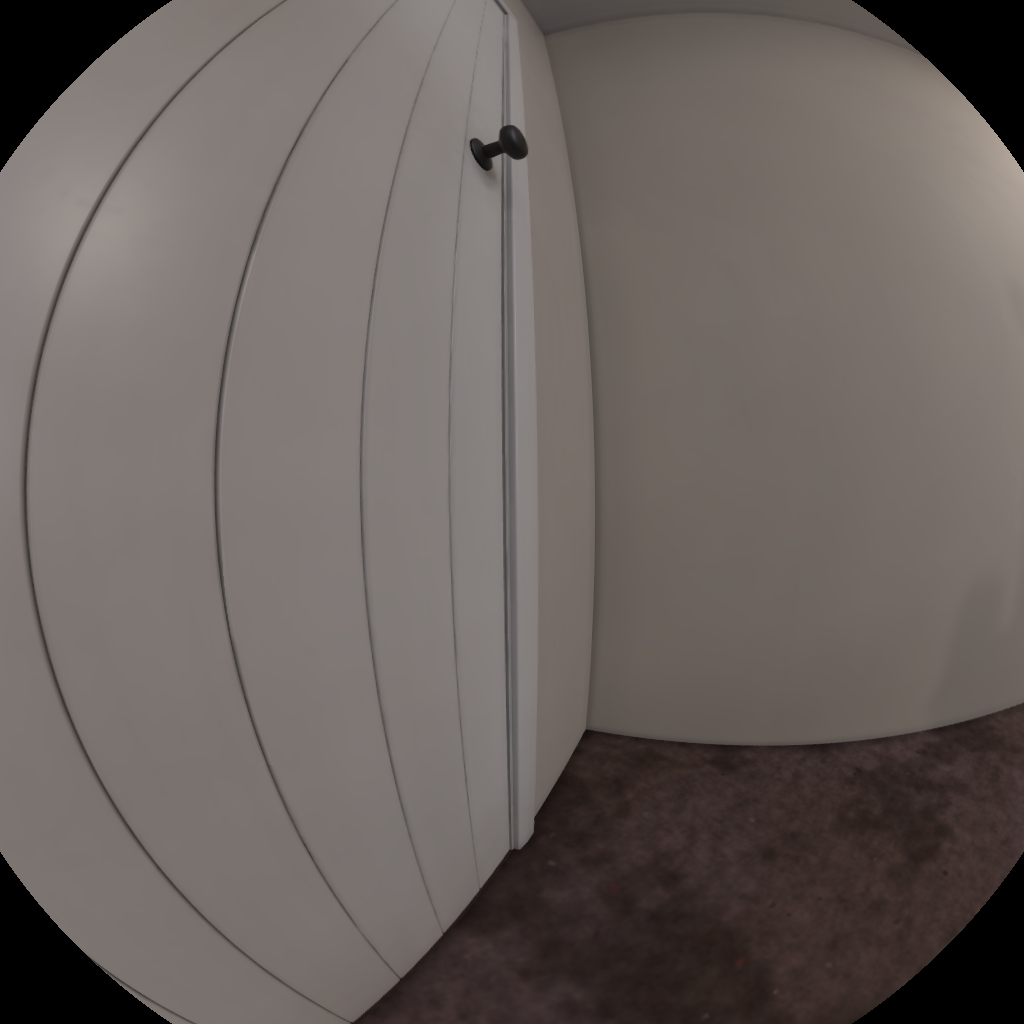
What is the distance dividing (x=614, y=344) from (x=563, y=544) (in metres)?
0.46

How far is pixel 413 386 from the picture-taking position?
262 millimetres

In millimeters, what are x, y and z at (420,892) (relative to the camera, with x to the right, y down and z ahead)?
(-96, 398, 231)

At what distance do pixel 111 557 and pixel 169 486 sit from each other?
0.04m

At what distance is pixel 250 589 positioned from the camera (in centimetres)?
15.1

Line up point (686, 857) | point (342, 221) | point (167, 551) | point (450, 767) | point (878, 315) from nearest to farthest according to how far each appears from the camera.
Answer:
point (167, 551)
point (342, 221)
point (450, 767)
point (686, 857)
point (878, 315)

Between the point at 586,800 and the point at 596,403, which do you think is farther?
the point at 596,403

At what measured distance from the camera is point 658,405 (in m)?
0.69

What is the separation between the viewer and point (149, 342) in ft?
0.31

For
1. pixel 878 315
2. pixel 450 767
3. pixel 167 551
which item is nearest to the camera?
pixel 167 551

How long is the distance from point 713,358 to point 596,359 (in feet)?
0.83

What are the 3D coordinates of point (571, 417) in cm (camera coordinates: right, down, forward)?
(10.2, -16.1, 61.3)

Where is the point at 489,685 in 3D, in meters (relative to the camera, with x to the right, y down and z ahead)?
(-0.024, 0.188, 0.371)

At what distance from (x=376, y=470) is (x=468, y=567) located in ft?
0.45

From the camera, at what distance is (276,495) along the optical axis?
0.546 feet

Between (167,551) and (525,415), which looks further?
(525,415)

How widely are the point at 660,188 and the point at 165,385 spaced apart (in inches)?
41.65

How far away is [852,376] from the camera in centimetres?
49.3

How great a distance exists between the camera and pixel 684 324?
2.139 ft

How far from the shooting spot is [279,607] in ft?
0.54

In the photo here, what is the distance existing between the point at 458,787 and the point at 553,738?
1.026ft

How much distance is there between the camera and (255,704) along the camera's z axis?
14.4cm
